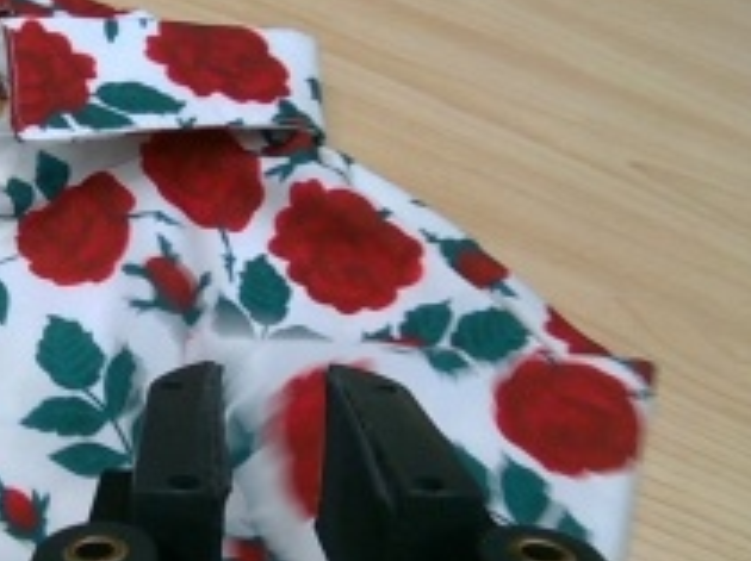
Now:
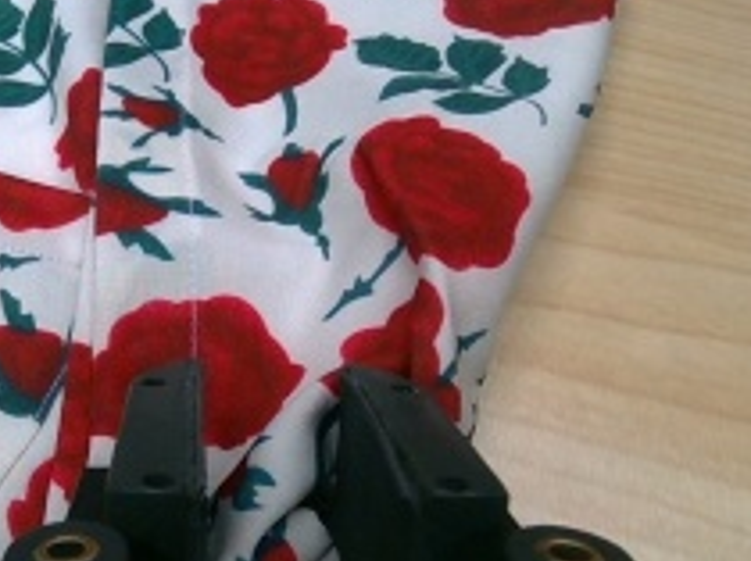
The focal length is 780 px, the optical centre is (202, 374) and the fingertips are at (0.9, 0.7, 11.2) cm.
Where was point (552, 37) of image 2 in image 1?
[591, 485]
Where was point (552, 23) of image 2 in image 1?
[590, 463]
